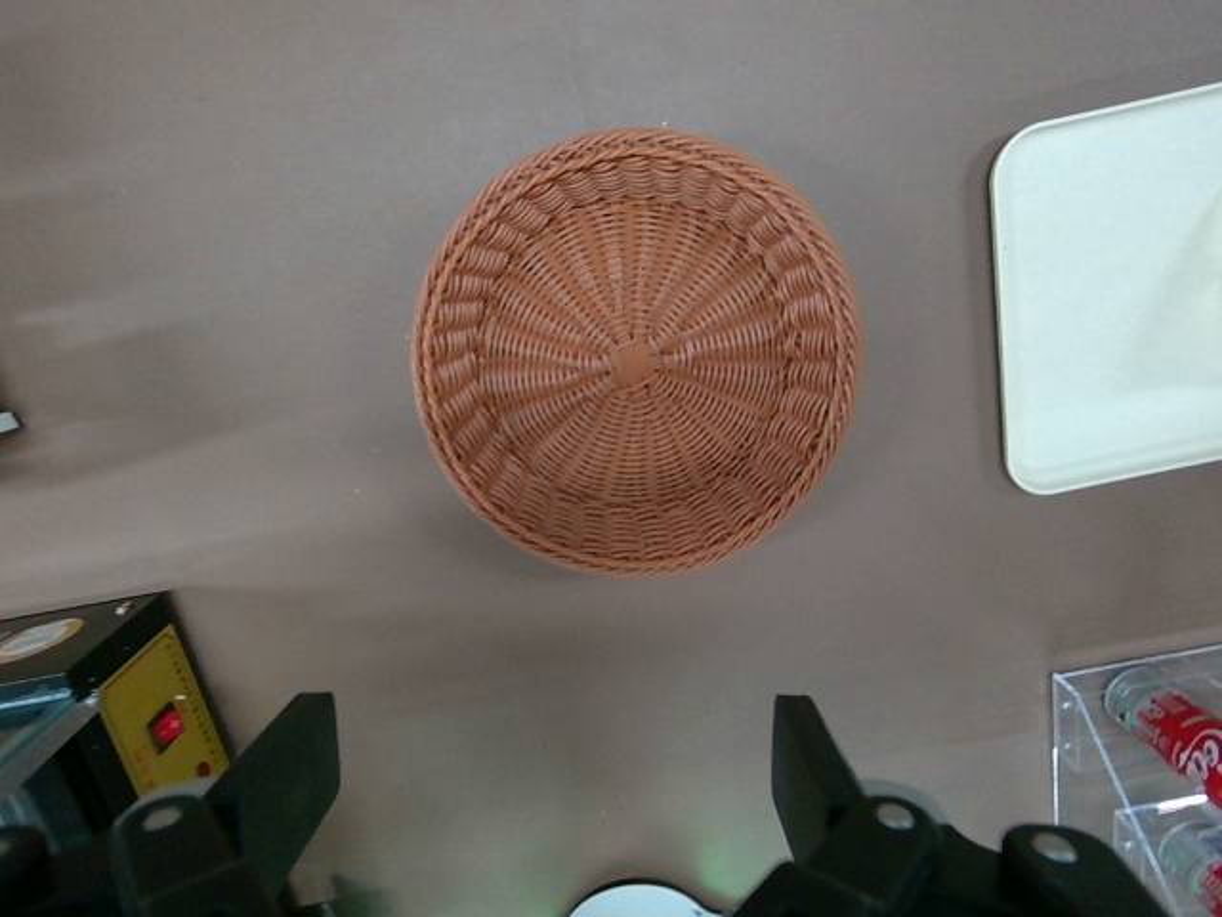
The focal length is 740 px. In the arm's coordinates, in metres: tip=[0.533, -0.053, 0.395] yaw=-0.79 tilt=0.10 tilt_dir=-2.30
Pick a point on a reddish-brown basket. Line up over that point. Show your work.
Reddish-brown basket: at (638, 344)
Spot straight below the gripper: (592, 399)
Gap right in the picture ≈ 0.034 m
Gap up in the picture ≈ 0.038 m
Picture right, in the arm's axes = (cos(yaw), sin(yaw)) = (cos(-0.79), sin(-0.79)) = (0.704, -0.710)
Picture up, in the arm's axes = (-sin(yaw), cos(yaw)) = (0.710, 0.704)
Move = gap right * picture right + gap up * picture up = 0.034 * (0.704, -0.710) + 0.038 * (0.710, 0.704) = (0.051, 0.003) m
Goal = tip + move = (0.533, -0.053) + (0.051, 0.003) = (0.584, -0.050) m
Distance to move = sqrt(0.051^2 + 0.003^2) = 0.051 m
Lined up already (within 0.02 m)? 0.051 >= 0.02, so no
